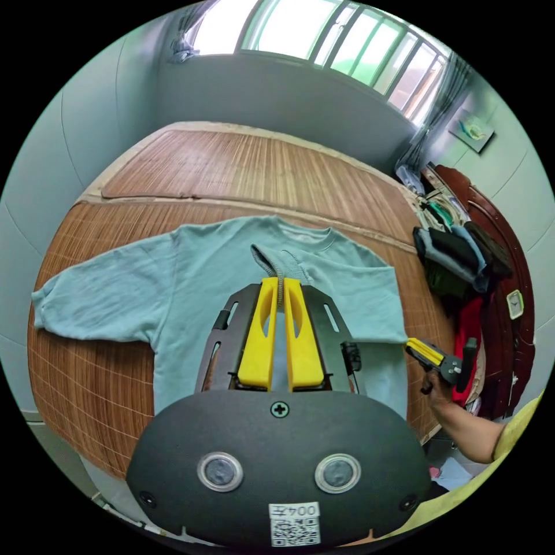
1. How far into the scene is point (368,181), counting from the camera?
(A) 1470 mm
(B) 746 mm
B
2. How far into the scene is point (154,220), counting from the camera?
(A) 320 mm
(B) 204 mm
A
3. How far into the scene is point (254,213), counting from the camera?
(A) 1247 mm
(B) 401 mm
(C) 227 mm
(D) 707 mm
B
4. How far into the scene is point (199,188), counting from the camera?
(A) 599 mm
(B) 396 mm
B
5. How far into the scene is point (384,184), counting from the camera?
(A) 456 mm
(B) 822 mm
B
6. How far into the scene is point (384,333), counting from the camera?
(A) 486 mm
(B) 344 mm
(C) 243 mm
B
